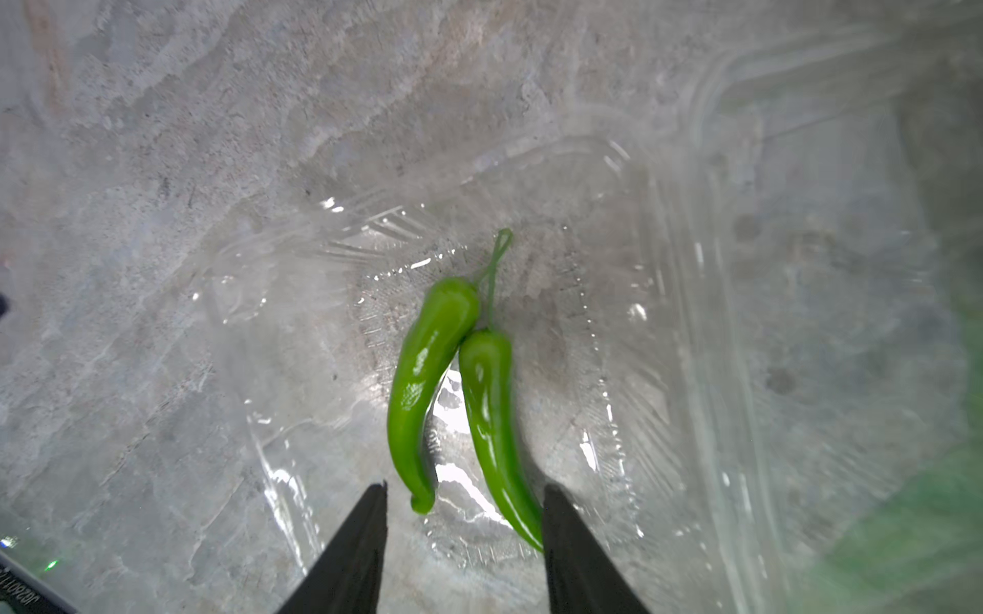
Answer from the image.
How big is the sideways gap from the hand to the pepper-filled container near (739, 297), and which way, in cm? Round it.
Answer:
10 cm right
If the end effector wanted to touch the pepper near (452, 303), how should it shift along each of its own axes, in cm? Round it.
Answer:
1 cm left, then 3 cm up, then 5 cm forward
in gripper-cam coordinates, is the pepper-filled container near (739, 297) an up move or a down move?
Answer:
up
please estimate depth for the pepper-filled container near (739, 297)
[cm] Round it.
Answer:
13 cm
